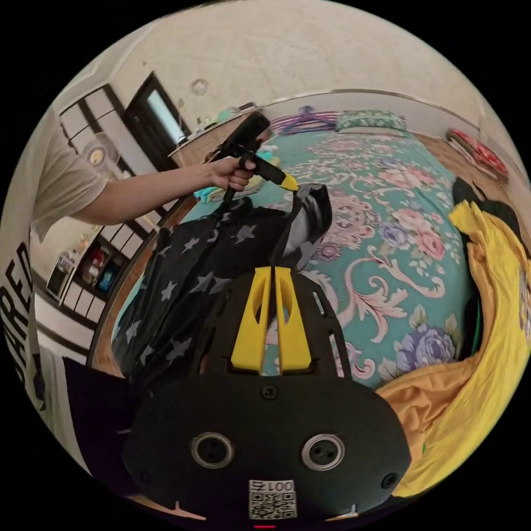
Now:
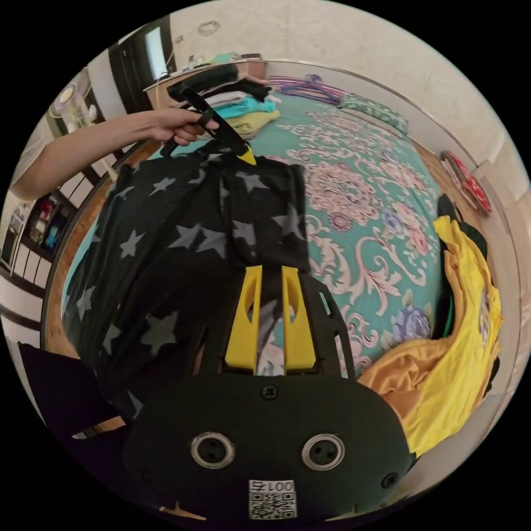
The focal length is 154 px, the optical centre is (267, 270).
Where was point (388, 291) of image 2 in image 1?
[388, 313]
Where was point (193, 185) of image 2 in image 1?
[210, 243]
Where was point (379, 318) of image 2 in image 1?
[376, 346]
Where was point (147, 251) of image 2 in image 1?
[177, 295]
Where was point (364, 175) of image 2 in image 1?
[360, 194]
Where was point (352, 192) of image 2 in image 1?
[343, 217]
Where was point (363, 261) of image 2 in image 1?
[354, 286]
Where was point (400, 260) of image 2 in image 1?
[404, 274]
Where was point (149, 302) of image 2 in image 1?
[175, 330]
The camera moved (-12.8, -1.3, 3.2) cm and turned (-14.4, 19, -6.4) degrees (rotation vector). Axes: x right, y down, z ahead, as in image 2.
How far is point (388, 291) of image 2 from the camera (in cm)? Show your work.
Same point in image 1: (388, 313)
Lens distortion: too large to triangulate
Estimated depth ≈ 26.5 cm
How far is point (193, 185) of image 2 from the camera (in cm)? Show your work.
Same point in image 1: (210, 243)
Lens distortion: too large to triangulate
Estimated depth ≈ 32.9 cm
